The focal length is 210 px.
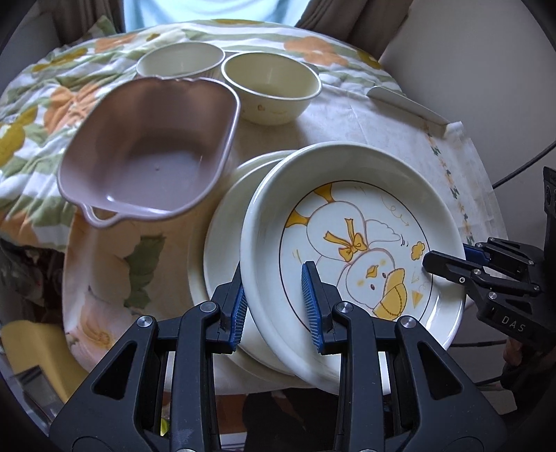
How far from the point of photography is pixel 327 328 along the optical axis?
0.07 meters

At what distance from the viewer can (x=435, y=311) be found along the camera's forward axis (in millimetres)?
121

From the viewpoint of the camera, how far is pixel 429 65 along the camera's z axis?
68.9 cm

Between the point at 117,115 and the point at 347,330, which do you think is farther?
the point at 117,115

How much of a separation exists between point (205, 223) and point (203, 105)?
0.394ft

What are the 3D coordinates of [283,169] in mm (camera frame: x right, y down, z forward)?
(3, -27, 130)

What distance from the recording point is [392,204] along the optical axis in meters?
0.16

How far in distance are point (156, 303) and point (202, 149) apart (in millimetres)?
150

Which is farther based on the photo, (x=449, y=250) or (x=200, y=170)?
(x=200, y=170)

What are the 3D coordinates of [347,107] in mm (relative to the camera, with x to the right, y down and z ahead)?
(109, -166, 294)

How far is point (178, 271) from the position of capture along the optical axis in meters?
0.15

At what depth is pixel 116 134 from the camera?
6.47 inches

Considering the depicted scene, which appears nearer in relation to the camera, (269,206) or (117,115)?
(269,206)

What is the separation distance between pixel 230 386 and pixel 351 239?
147 millimetres

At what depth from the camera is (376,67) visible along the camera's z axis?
2.773ft

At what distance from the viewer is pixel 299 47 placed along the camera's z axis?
0.71m

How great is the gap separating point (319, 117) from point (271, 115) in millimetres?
88
